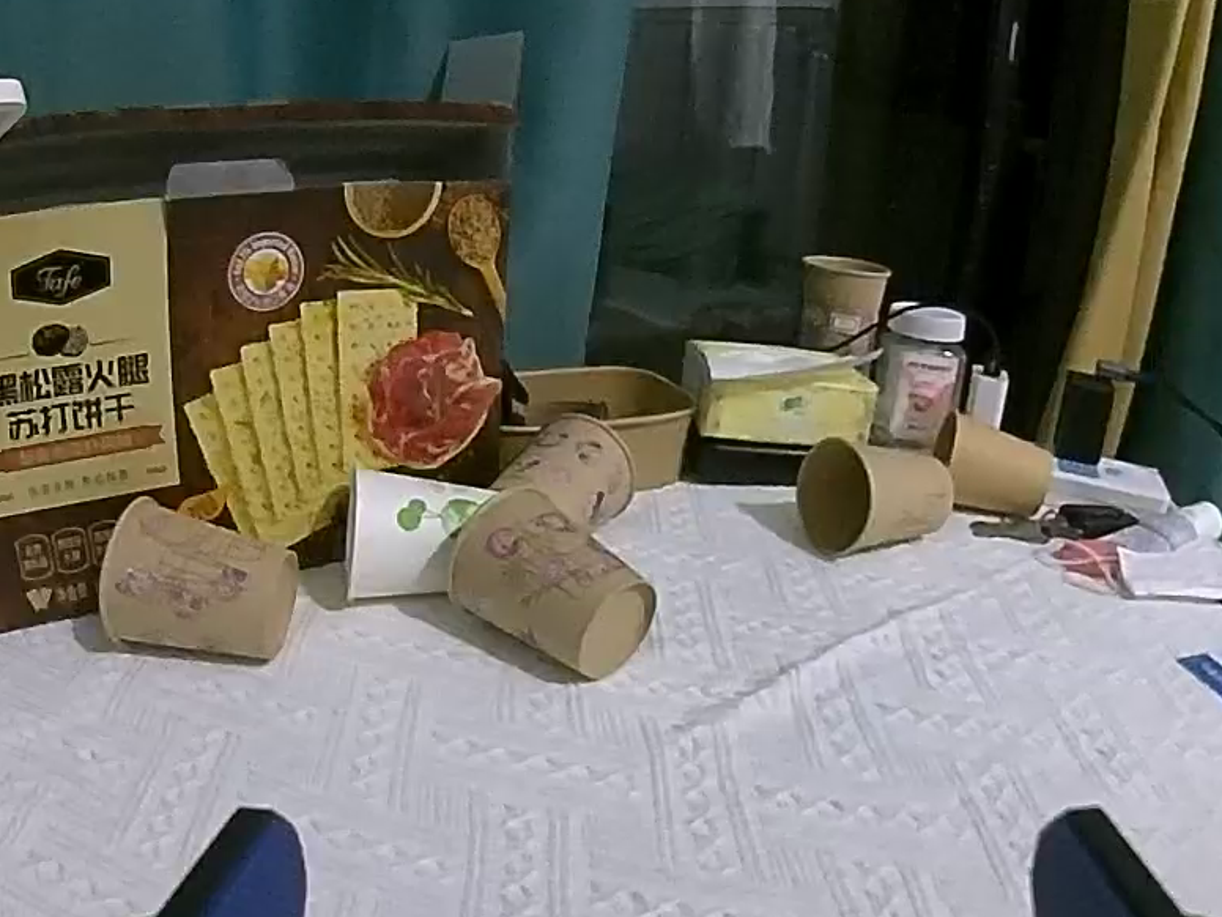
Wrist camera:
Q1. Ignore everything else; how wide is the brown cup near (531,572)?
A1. 5.9 cm

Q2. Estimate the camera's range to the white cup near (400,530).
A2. 47.4 cm

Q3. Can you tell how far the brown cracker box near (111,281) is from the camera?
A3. 39.6 cm

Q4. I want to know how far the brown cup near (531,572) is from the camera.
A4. 44.5 cm

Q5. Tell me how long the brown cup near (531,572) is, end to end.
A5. 10.0 cm

